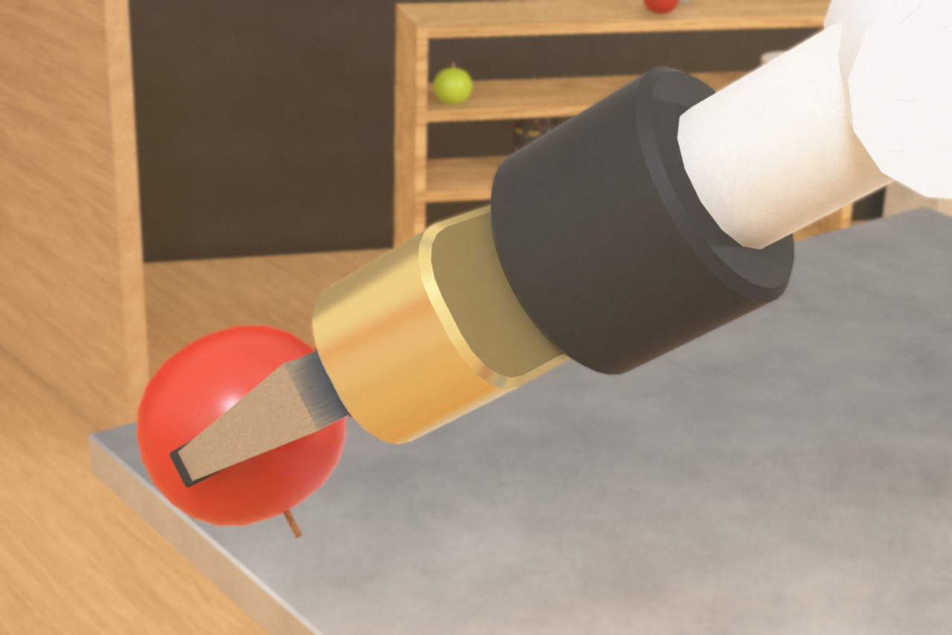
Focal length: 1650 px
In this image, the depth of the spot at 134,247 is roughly 2.60 m.
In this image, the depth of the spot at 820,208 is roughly 0.44 m.
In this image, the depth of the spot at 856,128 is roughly 0.40 m.
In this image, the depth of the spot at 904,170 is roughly 0.40 m.
